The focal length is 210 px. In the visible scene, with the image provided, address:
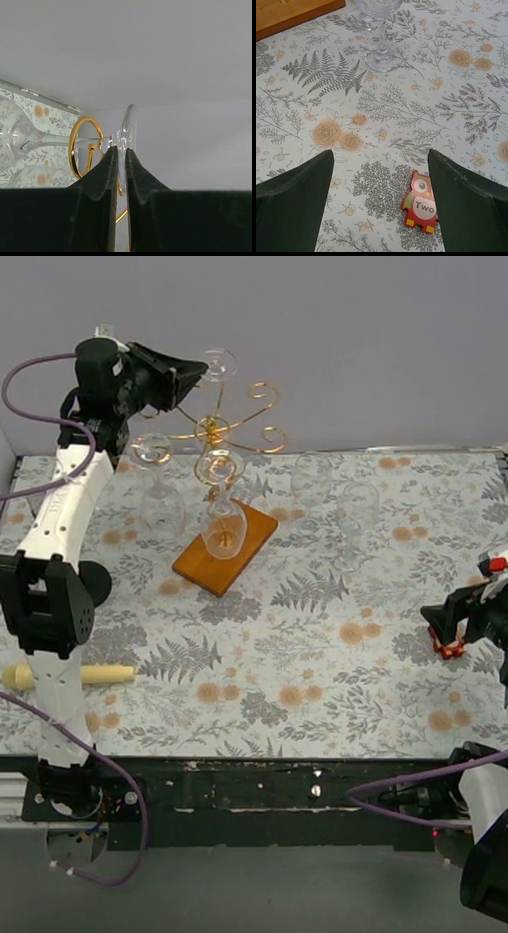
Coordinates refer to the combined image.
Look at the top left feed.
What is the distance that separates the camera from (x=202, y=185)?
0.74m

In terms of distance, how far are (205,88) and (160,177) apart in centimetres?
36.3

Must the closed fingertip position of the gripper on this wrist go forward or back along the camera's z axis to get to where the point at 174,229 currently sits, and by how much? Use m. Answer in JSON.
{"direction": "back", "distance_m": 0.116}

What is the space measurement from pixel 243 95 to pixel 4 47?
72.6 centimetres

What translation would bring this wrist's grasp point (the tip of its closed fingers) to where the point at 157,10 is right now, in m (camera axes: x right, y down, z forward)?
(0.047, -0.180, 0.136)

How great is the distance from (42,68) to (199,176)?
62.2 cm

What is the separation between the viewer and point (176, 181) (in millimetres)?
769

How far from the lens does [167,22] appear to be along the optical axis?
1.029 ft

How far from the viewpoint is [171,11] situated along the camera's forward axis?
11.34 inches

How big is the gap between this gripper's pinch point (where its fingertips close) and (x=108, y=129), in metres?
0.75

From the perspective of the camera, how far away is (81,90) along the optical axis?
0.63 metres

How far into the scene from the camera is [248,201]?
0.107 ft

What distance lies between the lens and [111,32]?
333 mm

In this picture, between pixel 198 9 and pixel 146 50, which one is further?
pixel 146 50

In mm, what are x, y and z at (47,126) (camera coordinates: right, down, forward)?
(-251, 1, 655)

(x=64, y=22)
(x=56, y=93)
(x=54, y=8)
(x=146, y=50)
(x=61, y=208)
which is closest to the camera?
(x=61, y=208)

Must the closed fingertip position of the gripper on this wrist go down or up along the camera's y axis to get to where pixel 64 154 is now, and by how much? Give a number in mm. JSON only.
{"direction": "down", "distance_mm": 84}

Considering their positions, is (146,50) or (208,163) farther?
(208,163)

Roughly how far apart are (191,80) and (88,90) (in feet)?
1.00

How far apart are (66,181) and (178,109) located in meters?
0.51

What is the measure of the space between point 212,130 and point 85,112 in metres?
0.54

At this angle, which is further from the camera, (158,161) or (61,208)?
(158,161)

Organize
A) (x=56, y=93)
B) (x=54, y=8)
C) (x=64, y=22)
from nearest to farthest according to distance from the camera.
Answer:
1. (x=54, y=8)
2. (x=64, y=22)
3. (x=56, y=93)

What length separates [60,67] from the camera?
460 millimetres

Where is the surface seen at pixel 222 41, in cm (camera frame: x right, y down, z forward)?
(17.6, -15.5, 37.6)

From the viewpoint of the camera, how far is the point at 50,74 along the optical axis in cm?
50.1

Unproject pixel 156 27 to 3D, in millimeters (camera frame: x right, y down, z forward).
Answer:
(47, -155, 323)
